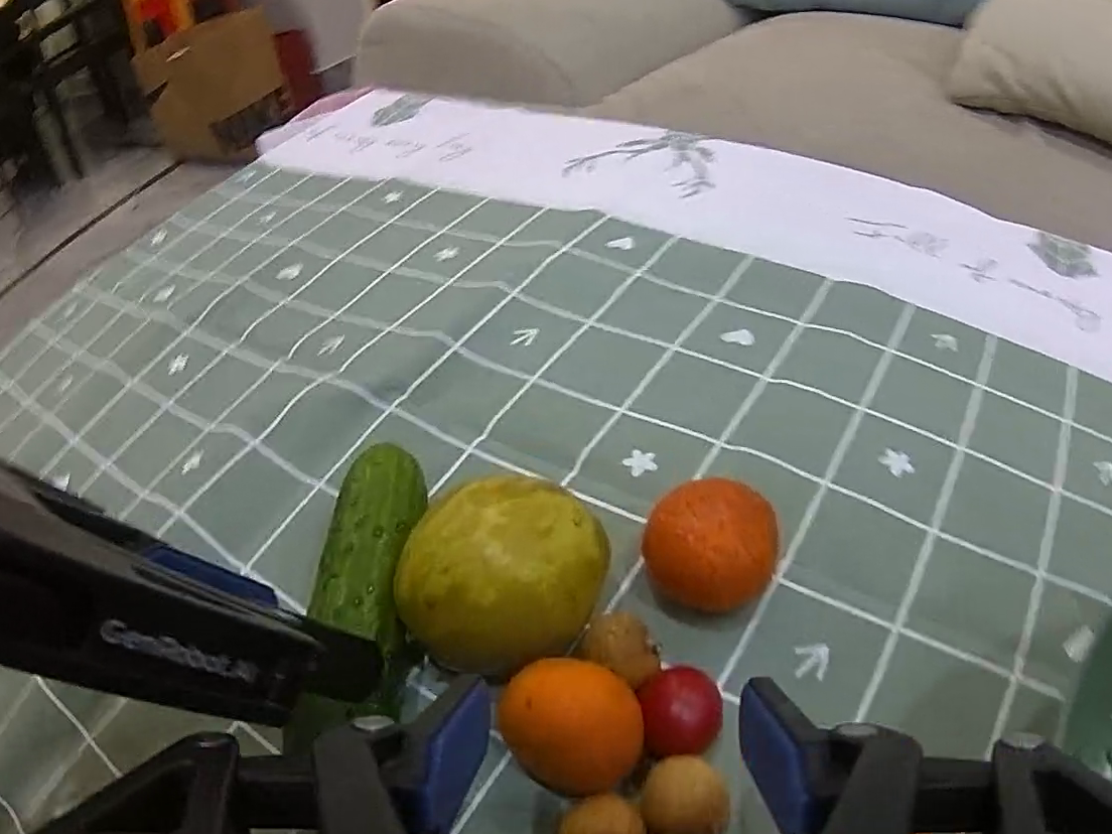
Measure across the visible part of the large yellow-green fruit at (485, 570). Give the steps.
Actual size ≈ 6.2 cm
Endpoints: (406, 544), (595, 607)
Apparent size = √((595 − 406)² + (607 − 544)²) = 199 px
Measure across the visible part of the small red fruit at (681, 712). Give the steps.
Actual size ≈ 2.7 cm
Endpoints: (675, 665), (688, 753)
Apparent size = √((688 − 675)² + (753 − 665)²) = 89 px
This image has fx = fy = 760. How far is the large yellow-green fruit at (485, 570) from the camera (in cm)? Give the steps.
Depth = focal length × actual size ÷ apparent size = 760 × 6.2 ÷ 199 = 23.7 cm
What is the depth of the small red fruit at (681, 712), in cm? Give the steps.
Depth = focal length × actual size ÷ apparent size = 760 × 2.7 ÷ 89 = 23.1 cm
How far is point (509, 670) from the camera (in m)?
0.229
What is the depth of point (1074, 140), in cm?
50.3
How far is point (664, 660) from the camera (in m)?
0.256
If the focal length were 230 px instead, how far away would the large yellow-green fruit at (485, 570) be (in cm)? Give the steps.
Depth = focal length × actual size ÷ apparent size = 230 × 6.2 ÷ 199 = 7.2 cm
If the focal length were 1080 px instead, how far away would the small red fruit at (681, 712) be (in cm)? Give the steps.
Depth = focal length × actual size ÷ apparent size = 1080 × 2.7 ÷ 89 = 32.8 cm
